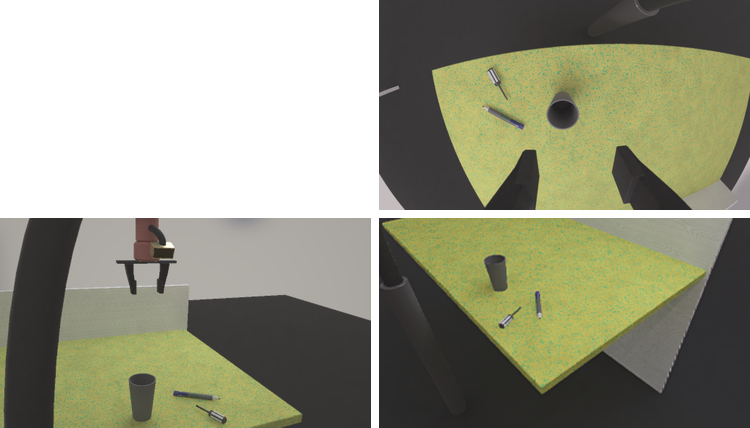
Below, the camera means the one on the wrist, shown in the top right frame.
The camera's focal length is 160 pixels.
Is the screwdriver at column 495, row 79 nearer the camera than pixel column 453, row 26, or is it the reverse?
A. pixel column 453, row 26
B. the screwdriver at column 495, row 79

B

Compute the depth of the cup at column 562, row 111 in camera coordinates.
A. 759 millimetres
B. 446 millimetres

B

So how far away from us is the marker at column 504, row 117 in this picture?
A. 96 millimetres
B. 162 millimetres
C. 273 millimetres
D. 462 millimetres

D

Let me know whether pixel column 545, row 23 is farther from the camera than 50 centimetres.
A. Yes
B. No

A

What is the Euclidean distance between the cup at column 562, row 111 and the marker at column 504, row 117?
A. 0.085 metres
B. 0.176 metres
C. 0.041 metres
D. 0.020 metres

B

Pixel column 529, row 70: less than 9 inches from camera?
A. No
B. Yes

A

